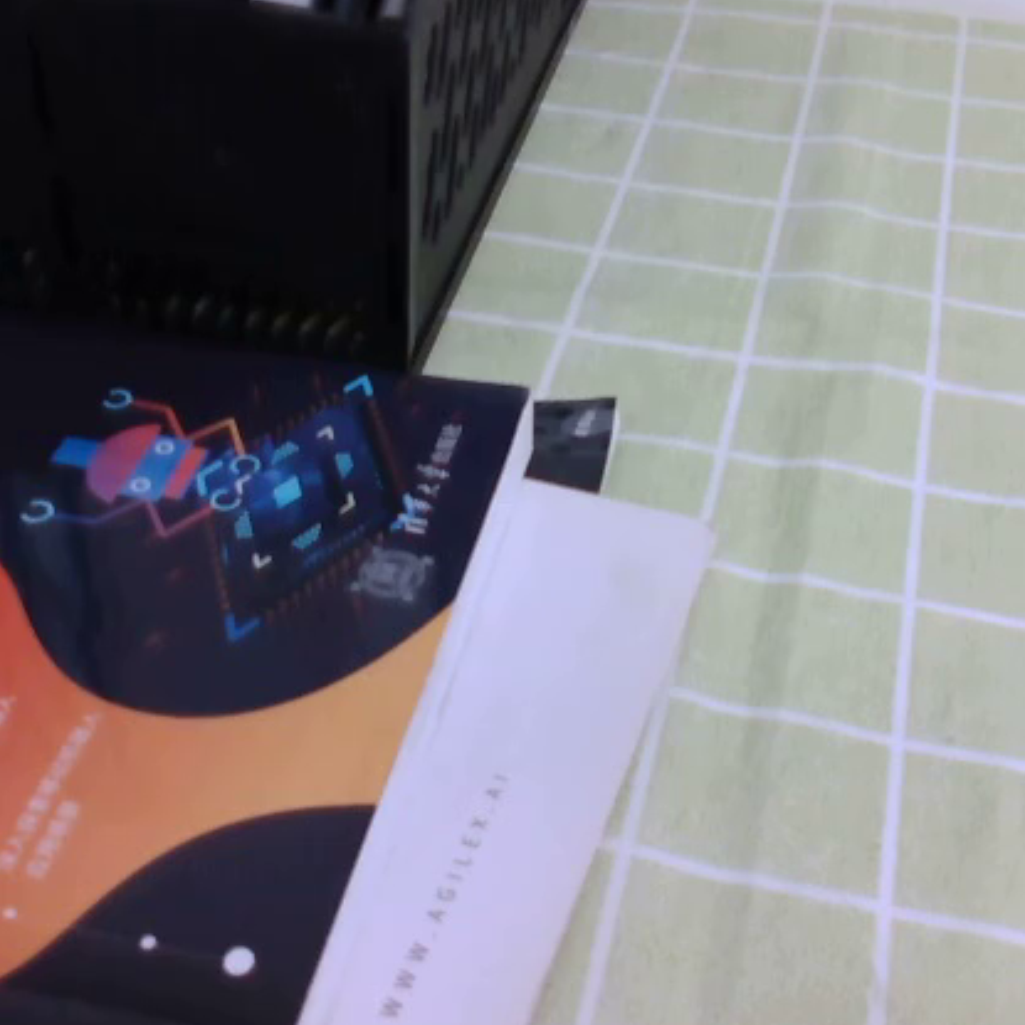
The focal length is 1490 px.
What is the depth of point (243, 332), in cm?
36.3
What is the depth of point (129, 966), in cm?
23.8
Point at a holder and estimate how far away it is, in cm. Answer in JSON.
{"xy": [154, 139], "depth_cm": 33.5}
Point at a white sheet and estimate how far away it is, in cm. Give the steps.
Position in the image: (524, 734)
Endpoints: (400, 750), (604, 825)
Size in pixels = sqrt((604 - 400)^2 + (825 - 750)^2) = 217 px
Actual size: about 4.1 cm
Distance = focal length * actual size / size in pixels = 1490 * 4.1 / 217 = 28.2 cm
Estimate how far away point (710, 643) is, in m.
0.316
